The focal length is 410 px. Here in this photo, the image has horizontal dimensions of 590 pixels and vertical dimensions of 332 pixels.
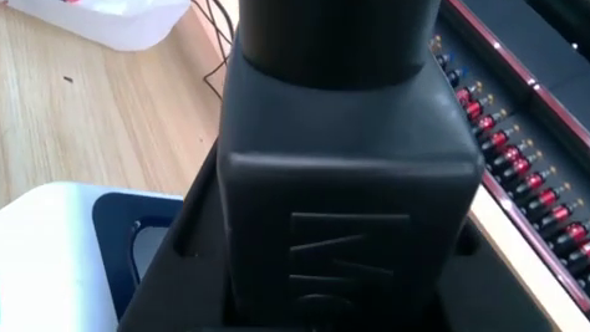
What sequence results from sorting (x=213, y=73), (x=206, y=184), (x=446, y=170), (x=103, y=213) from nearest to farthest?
1. (x=446, y=170)
2. (x=206, y=184)
3. (x=103, y=213)
4. (x=213, y=73)

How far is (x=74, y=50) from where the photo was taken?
0.281m

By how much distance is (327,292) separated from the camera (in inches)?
2.86

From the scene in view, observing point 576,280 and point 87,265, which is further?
point 576,280

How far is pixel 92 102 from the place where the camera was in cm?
26.6

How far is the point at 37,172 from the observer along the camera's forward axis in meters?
0.198

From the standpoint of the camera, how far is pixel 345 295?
73 millimetres

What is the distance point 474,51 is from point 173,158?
2.077 metres

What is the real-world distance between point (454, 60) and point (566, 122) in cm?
57.1

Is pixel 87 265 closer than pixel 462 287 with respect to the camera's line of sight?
No

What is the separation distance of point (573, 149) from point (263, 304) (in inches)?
84.04

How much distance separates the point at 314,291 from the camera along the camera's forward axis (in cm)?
7.2

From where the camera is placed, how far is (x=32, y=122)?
21.4 cm

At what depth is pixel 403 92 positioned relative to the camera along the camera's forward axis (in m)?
0.066

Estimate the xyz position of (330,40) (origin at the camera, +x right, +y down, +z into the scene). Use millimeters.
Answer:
(5, -19, 60)

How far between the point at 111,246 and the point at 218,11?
56.8 cm

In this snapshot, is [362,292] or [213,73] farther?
[213,73]

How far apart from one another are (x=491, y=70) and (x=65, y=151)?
6.992 feet

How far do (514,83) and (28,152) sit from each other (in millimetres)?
2143

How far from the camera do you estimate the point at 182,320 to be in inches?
2.72

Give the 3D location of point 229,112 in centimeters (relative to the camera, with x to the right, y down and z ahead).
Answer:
(-1.0, -0.8, 6.2)

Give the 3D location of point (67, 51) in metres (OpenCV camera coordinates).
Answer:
(-0.160, -0.081, 0.275)

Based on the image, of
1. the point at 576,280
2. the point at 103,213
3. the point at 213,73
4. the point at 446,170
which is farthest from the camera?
the point at 576,280
